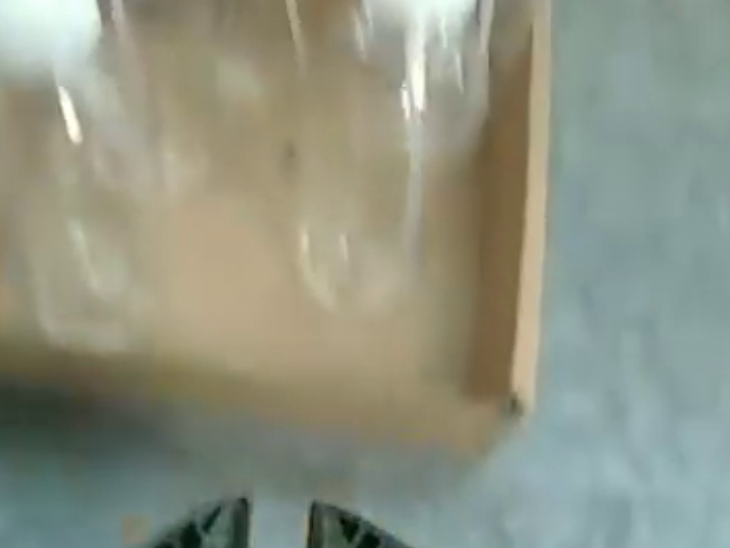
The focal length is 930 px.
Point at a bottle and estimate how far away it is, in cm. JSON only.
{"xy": [394, 118], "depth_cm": 30.7}
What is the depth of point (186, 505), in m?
0.244
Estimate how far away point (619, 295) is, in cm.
28.8
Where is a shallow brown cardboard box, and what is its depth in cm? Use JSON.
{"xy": [436, 371], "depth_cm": 26.8}
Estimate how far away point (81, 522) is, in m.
0.239
